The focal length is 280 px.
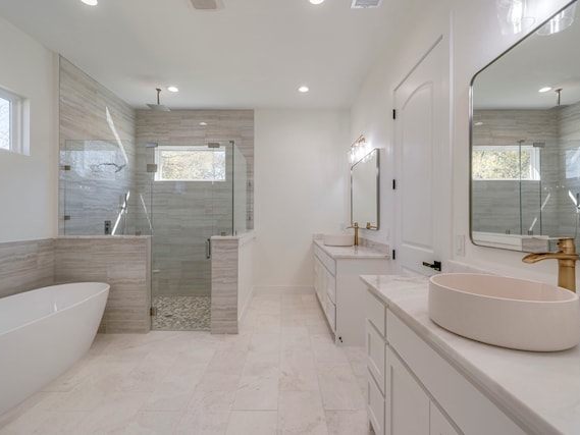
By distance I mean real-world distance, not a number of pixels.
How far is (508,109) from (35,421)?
3.03m

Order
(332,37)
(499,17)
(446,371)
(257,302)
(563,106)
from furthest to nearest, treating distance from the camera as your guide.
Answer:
(257,302), (332,37), (499,17), (563,106), (446,371)

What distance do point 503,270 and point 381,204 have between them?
1638 mm

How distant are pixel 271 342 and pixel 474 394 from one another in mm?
2271

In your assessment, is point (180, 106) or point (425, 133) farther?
point (180, 106)

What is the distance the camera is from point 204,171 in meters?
3.52

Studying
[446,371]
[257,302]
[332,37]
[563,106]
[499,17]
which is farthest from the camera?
[257,302]

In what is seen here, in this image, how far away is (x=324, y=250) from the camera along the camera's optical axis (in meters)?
3.30

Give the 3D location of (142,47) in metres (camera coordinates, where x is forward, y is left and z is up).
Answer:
(2.79, 1.47, 1.69)

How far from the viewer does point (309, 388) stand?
6.63ft

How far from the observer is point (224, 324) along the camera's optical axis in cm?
296

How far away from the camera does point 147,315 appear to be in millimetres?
2960

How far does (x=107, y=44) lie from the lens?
9.01 ft

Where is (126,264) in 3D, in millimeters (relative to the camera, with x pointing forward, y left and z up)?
(2962, 1719, -493)

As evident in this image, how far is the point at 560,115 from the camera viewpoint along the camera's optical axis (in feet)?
3.43

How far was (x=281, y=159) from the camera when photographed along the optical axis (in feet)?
14.5

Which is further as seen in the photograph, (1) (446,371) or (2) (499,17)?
(2) (499,17)

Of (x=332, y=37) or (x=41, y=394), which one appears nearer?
(x=41, y=394)

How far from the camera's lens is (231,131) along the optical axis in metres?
4.38

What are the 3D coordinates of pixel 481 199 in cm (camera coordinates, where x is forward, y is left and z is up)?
(142, -94, 9)

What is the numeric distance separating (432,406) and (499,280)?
22.3 inches

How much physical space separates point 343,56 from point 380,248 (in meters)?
2.01

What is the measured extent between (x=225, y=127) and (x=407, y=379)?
410 cm
